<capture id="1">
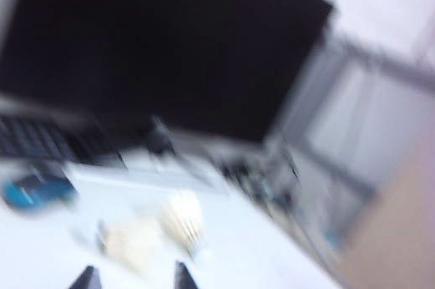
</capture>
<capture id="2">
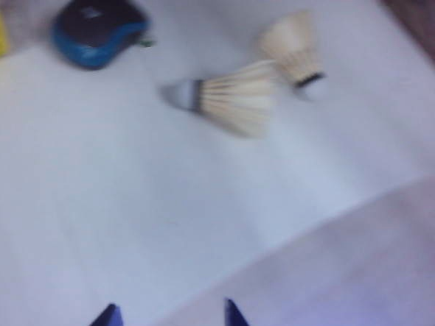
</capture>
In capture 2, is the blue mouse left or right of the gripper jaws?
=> left
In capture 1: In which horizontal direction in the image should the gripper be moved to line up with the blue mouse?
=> left
